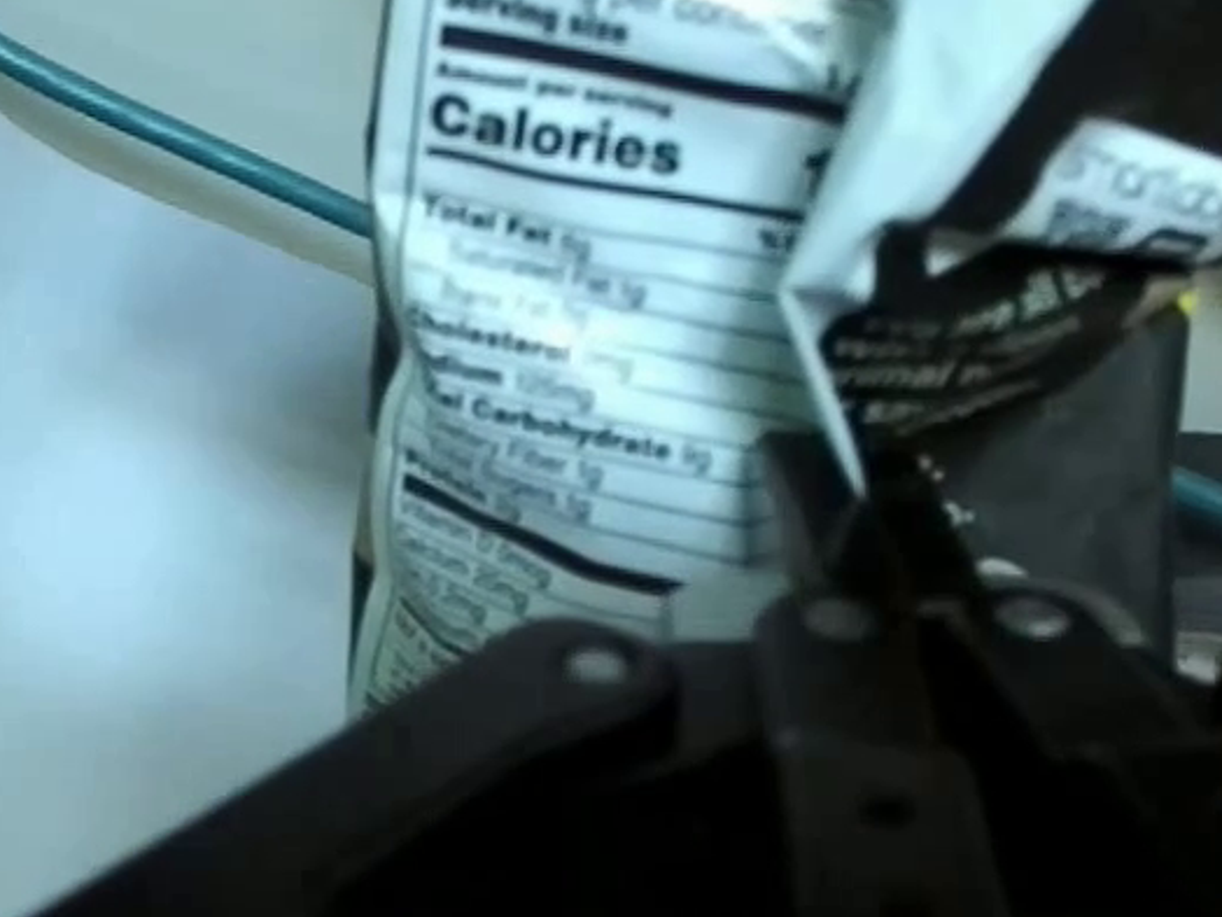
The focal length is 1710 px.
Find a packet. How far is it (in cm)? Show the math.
Location: (801, 24)
Endpoints: (371, 172), (1205, 261)
Apparent span = sqrt((1205 - 371)^2 + (261 - 172)^2) = 839 px
Real span ≈ 7.4 cm
Depth = focal length * real span / apparent span = 1710 * 7.4 / 839 = 15.1 cm
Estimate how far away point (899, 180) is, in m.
0.142
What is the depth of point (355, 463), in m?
1.106
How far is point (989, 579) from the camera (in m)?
0.140
